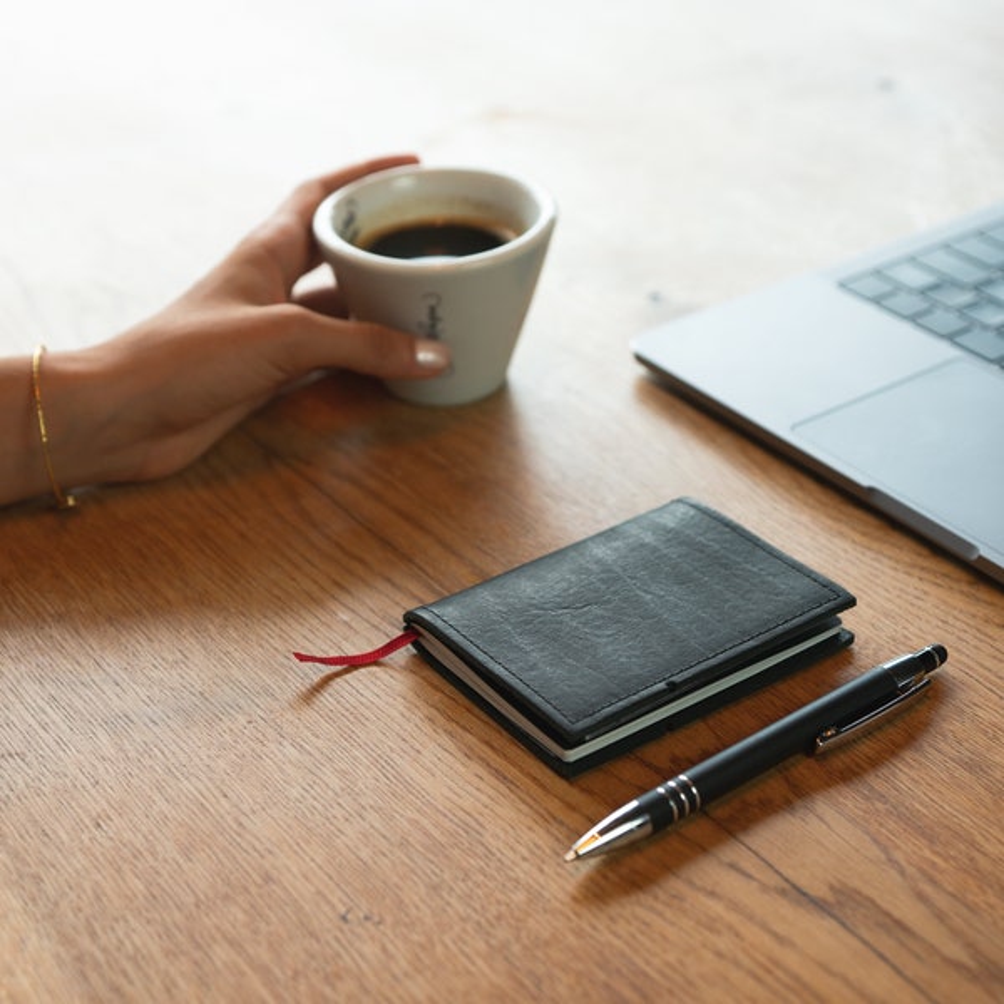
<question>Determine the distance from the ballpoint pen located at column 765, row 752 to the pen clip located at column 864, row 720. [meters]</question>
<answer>It comes to 0.032 meters.</answer>
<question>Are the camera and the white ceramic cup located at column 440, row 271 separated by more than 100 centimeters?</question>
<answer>Nope</answer>
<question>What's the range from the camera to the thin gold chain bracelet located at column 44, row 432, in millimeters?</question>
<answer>Roughly 619 millimeters.</answer>
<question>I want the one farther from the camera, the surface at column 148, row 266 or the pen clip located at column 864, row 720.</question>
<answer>That's the surface at column 148, row 266.</answer>
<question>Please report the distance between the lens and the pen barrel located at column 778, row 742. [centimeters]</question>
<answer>It's roughly 51.5 centimeters from the lens.</answer>
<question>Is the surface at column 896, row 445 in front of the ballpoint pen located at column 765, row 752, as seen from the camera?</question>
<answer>Nope</answer>
